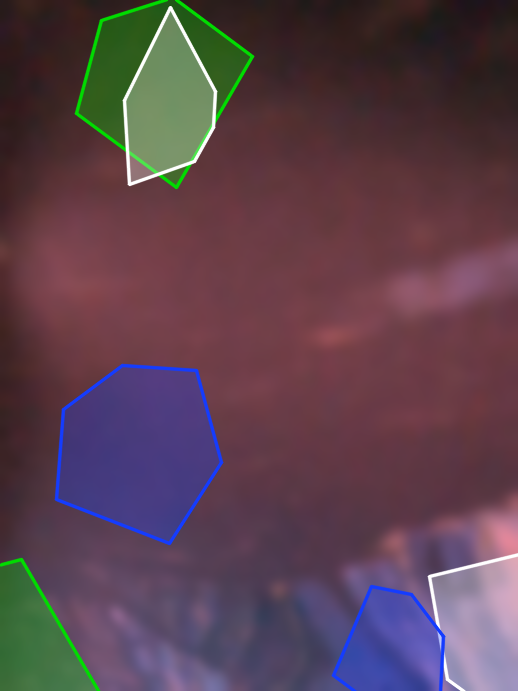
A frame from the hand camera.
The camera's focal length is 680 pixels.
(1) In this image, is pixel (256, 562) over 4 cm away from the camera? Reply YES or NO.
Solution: YES
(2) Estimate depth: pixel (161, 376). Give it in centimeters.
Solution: 4.3 cm
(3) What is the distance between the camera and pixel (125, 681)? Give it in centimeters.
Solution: 6.4 cm
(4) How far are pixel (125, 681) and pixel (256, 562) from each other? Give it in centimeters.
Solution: 2.5 cm
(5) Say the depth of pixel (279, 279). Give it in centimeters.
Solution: 3.8 cm
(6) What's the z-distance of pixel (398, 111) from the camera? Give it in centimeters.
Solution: 3.3 cm
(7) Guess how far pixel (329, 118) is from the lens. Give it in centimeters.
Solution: 3.3 cm
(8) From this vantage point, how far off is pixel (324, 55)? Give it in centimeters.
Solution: 3.2 cm
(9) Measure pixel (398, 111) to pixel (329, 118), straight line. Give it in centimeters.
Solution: 0.3 cm
